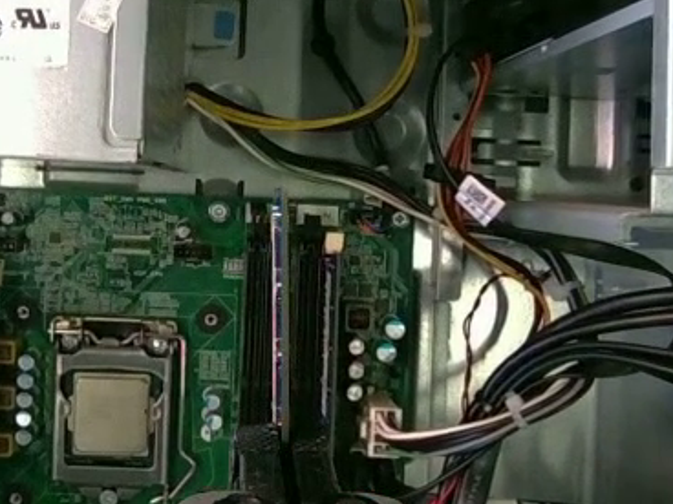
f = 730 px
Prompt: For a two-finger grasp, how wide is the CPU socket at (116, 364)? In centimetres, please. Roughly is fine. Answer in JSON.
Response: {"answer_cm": 5}

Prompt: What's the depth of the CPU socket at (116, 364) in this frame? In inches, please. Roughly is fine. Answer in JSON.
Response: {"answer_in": 11}

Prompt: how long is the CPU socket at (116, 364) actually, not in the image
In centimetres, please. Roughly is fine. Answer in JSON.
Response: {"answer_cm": 6}

